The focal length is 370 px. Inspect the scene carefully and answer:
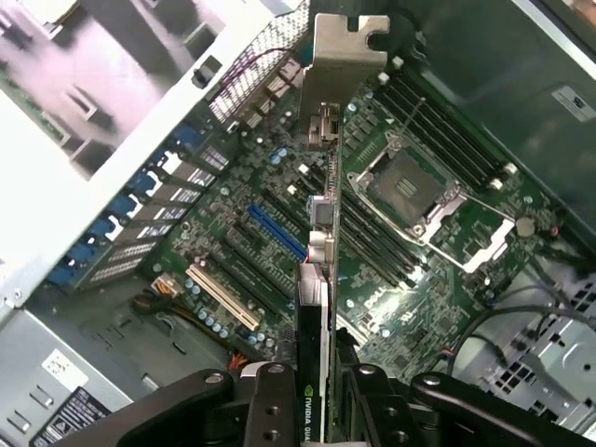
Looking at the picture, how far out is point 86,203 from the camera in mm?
206

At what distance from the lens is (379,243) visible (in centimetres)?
35.6

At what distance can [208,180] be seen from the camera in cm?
33.1

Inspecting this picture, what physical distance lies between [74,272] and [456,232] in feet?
1.081

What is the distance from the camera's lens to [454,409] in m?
0.089

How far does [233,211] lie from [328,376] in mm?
249

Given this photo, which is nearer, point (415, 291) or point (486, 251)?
point (486, 251)

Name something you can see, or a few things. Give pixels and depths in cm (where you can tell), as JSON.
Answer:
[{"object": "processor socket", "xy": [410, 185], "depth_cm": 35.8}, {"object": "gpu", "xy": [321, 279]}]

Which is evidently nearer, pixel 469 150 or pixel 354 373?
pixel 354 373

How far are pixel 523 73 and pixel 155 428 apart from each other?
0.990 ft

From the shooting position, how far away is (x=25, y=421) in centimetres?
21.4

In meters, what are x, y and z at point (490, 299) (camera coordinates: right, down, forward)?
(0.191, 0.071, 0.360)

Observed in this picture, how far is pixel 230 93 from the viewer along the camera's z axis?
0.280 metres

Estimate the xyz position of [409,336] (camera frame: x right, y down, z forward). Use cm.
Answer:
(11.1, 10.8, 36.3)

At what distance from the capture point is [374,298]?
14.23 inches

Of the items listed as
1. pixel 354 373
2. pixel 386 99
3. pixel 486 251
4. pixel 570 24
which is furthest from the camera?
pixel 386 99

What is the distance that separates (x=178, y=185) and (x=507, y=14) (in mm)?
244

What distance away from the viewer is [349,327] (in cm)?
36.1
